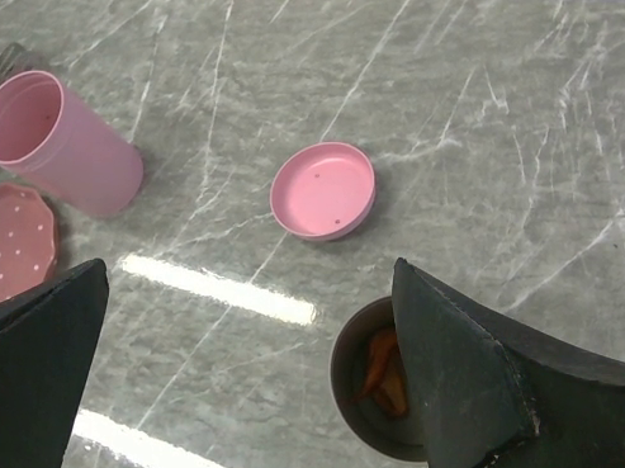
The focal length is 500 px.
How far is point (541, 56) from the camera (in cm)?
53.1
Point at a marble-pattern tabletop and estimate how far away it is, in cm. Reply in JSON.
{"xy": [230, 74], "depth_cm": 63.7}
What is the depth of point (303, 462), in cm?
45.7
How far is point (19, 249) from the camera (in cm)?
62.0
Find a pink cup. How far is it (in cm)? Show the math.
Position in the image: (84, 169)
Edge pixels: (29, 184), (93, 111)
Span in the image = sqrt((93 - 29)^2 + (184 - 111)^2) = 97 px
Actual span ≈ 9.9 cm
Distance from the camera = focal length * actual span / span in the image = 500 * 9.9 / 97 = 51.0 cm
